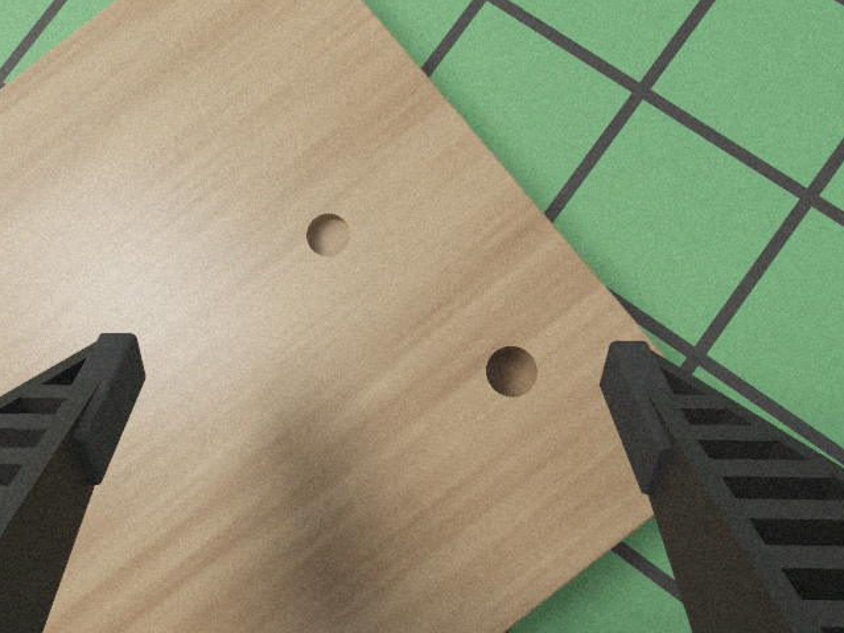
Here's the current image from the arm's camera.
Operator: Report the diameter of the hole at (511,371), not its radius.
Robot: roughly 0.4 in
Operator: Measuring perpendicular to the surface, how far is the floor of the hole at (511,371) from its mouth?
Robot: roughly 0.6 in
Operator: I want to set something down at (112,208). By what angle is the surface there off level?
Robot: roughly 0°
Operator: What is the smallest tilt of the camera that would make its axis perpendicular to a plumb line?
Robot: roughly 83°
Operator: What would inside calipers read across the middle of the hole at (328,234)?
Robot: roughly 0.4 in
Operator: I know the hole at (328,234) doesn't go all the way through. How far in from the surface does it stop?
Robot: roughly 0.2 in
